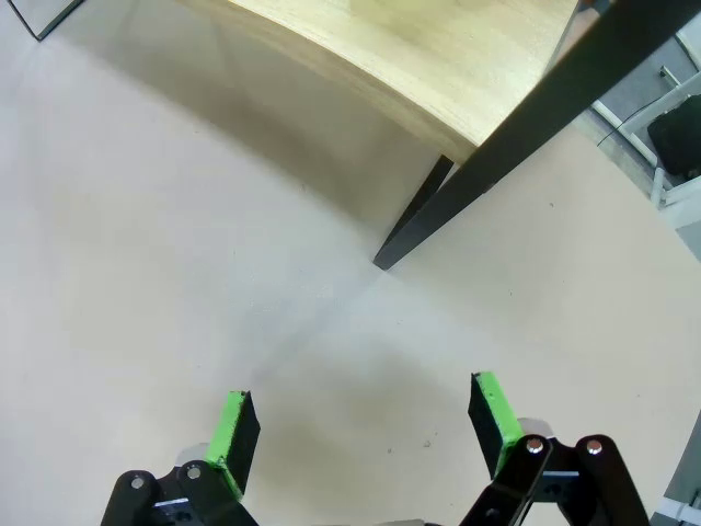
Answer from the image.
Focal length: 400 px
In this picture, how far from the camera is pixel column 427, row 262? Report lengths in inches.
10.6 inches.

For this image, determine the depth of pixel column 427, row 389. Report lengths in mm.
255 millimetres.

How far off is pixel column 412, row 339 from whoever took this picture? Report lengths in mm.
258 millimetres.

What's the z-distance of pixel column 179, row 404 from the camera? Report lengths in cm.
23.2 centimetres.

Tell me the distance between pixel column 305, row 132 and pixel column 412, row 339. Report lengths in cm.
16.4 centimetres.

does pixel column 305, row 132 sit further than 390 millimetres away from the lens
No.

